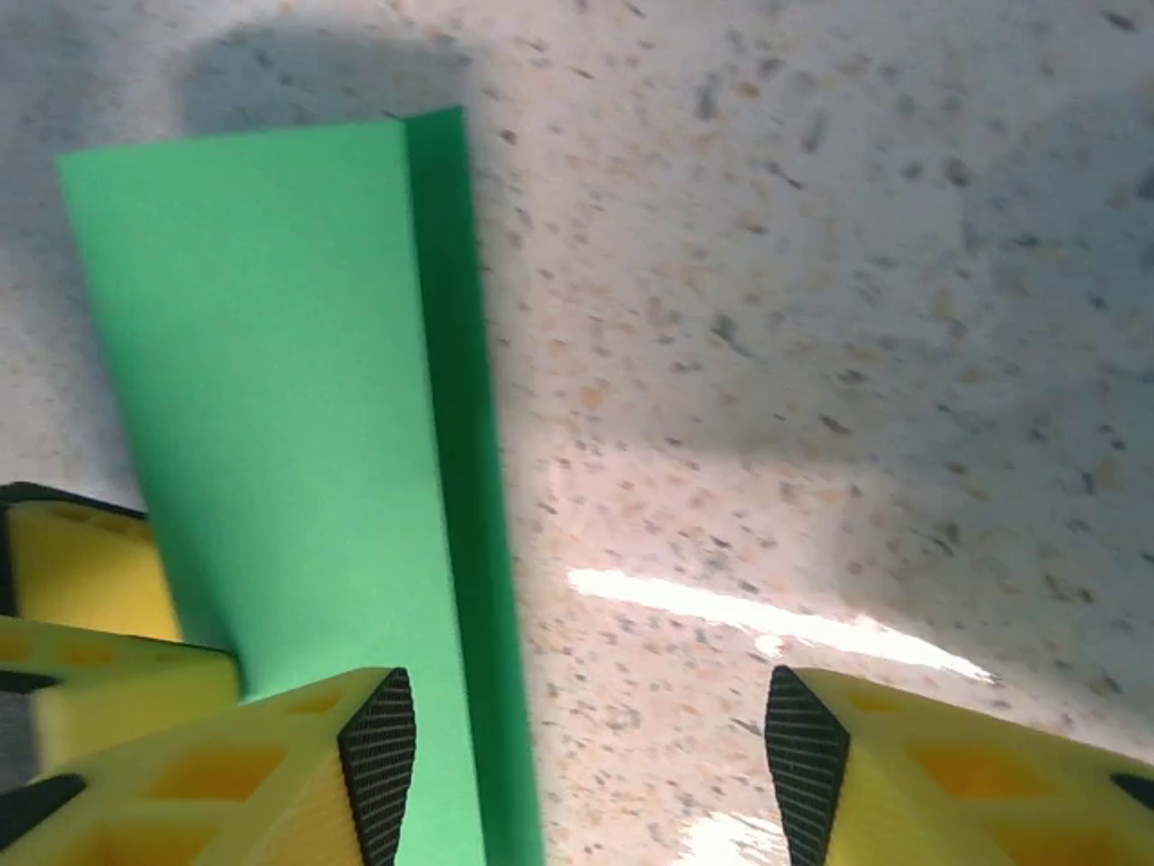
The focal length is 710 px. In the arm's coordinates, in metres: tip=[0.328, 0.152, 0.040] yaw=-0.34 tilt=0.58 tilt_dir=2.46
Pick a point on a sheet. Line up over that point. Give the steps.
Sheet: at (273, 361)
Spot straight below the gripper: (692, 596)
Offset right in the image ≈ -0.072 m
Offset up in the image ≈ 0.039 m
Image right, in the arm's axes = (cos(yaw), sin(yaw)) = (cos(-0.34), sin(-0.34)) = (0.943, -0.333)
Image up, in the arm's axes = (-sin(yaw), cos(yaw)) = (0.333, 0.943)
Move = offset right × image right + offset up × image up = -0.072 × (0.943, -0.333) + 0.039 × (0.333, 0.943) = (-0.055, 0.061) m
Goal = tip + move = (0.328, 0.152) + (-0.055, 0.061) = (0.273, 0.213) m
Distance to move = √((-0.055)² + 0.061²) = 0.082 m
Lined up before moving (within 0.02 m)? 0.082 ≥ 0.02, so no
